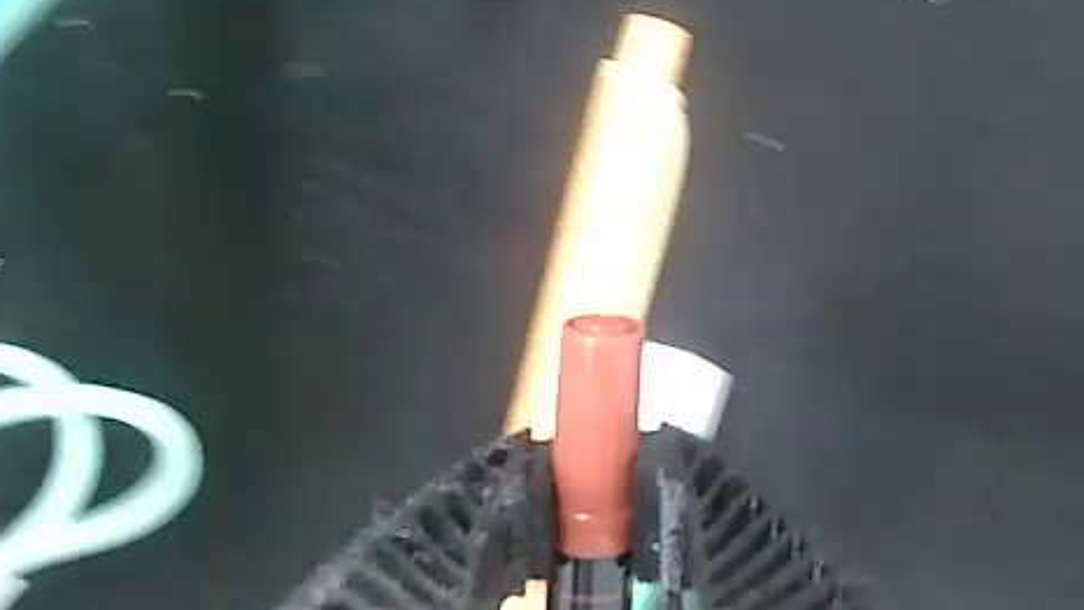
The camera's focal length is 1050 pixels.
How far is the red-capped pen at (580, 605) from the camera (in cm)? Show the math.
True size ~ 1.0 cm
Opposite edges: (547, 604), (629, 608)
Apparent size = sqrt((629 - 547)**2 + (608 - 604)**2) = 82 px
Distance from the camera = focal length * true size / apparent size = 1050 * 1.0 / 82 = 12.8 cm
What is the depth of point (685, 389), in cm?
19.5
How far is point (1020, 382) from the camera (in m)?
0.215
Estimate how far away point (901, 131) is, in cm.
21.2
